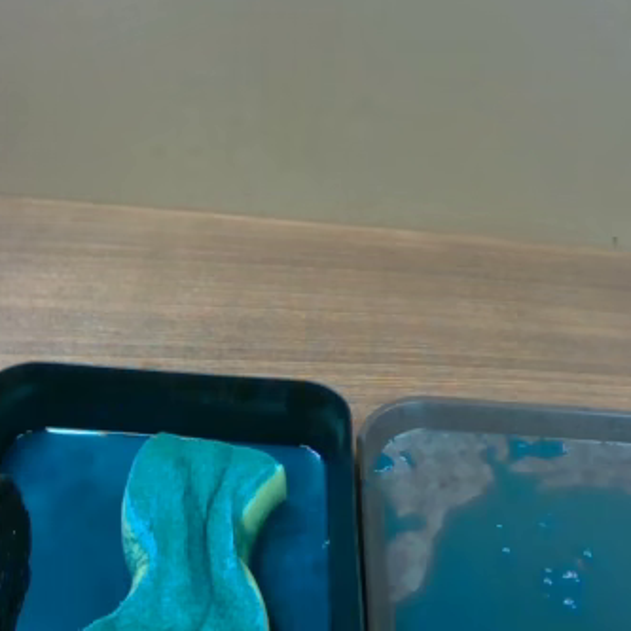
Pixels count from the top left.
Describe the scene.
Two trays sit side by side on a wood-grain surface, with a plain greyish area beyond it. The left tray is dark and holds a green and yellow sponge on a blue base, with a black object at the left edge. The right tray is grey and has a patchy blue-green layer with some small bubbles or bright spots.
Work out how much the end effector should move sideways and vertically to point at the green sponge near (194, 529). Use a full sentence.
Pointing the fingers straight at the green sponge near (194, 529) calls for a shift of 5.8 centimetres left and 12.9 centimetres down.
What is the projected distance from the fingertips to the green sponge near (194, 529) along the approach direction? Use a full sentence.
Along where the gripper points, the separation between its tips and the green sponge near (194, 529) is 11.5 centimetres.
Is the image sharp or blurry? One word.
Blurry
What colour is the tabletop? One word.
Brown
